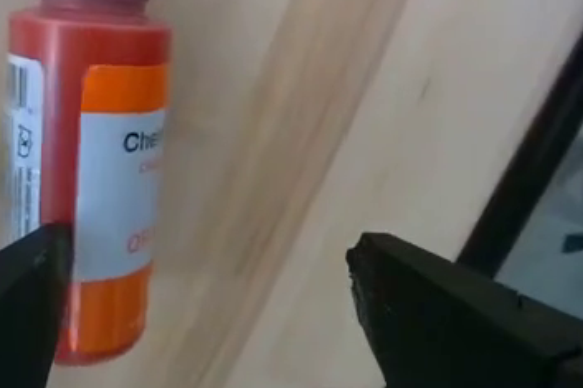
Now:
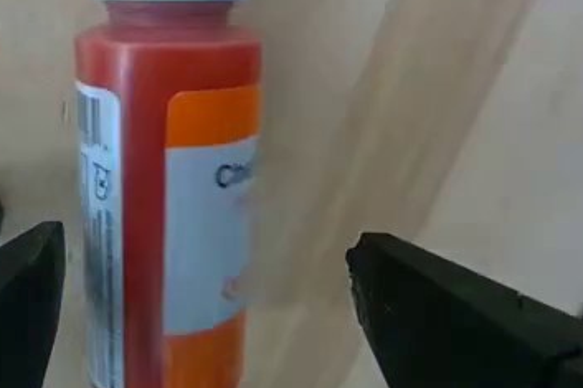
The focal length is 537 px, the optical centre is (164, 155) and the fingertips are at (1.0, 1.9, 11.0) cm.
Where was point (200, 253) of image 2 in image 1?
[109, 208]
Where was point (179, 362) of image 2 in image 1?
[88, 307]
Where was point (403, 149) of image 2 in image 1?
[297, 130]
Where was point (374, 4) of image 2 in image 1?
[272, 5]
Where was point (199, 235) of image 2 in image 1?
[108, 192]
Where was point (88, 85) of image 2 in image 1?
[18, 56]
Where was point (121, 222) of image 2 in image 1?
[40, 178]
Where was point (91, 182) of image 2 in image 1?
[15, 142]
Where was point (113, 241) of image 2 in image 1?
[31, 195]
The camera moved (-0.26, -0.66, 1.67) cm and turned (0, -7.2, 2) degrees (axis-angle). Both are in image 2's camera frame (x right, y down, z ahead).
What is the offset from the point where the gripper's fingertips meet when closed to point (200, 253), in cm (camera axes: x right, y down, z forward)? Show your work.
Same point in image 1: (109, 208)
Lens distortion: small
Corrected for the turn = (109, 208) rotated by (0, 7.2, -2) degrees = (179, 208)
Disparity in y = 208 - 253 = -45 px
Pixels from centre = 208 - 155 = 53 px
Depth = (focal length * move down - pixels from centre * move ahead) / disparity = (537 * (-0.66) - 53 * 1.67) / (-45) = (-354.42 - 88.51) / (-45) = -442.93 / (-45) = 9.8 cm
Right of the camera = (x - centre x) * depth / focal length = (200 - 164) * 9.8 / 537 = 0.7 cm
Down from the camera = (y - centre y) * depth / focal length = (253 - 155) * 9.8 / 537 = 1.8 cm
From the fingertips = (right, down, depth) - fingertips = (0.7, 1.8, 9.8) - (1.0, 1.9, 11.0) = (-0.3, -0.1, -1.2) cm
If I closed now, would that point be between the fingertips? yes
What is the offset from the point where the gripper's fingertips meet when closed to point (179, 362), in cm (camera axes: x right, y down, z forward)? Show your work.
Same point in image 1: (88, 307)
Lens distortion: small
Corrected for the turn = (88, 307) rotated by (0, 7.2, -2) degrees = (161, 307)
Disparity in y = 307 - 362 = -55 px
Pixels from centre = 307 - 155 = 152 px
Depth = (focal length * move down - pixels from centre * move ahead) / disparity = (537 * (-0.66) - 152 * 1.67) / (-55) = (-354.42 - 253.84) / (-55) = -608.26 / (-55) = 11.1 cm
Right of the camera = (x - centre x) * depth / focal length = (179 - 164) * 11.1 / 537 = 0.3 cm
Down from the camera = (y - centre y) * depth / focal length = (362 - 155) * 11.1 / 537 = 4.3 cm
From the fingertips = (right, down, depth) - fingertips = (0.3, 4.3, 11.1) - (1.0, 1.9, 11.0) = (-0.7, 2.4, 0.1) cm
If I closed now, would that point be between the fingertips? no
